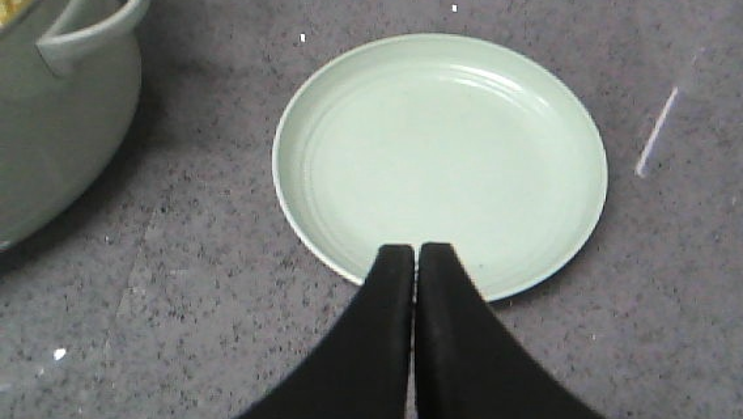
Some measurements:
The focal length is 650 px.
Input: The green plate at [445, 136] is on the left or the right of the end effector? Tell me briefly.
Output: Going by the photo, right.
Input: Moving forward 70 cm along where it's aimed, does the hand stay short of the green plate at [445, 136]?
Output: No
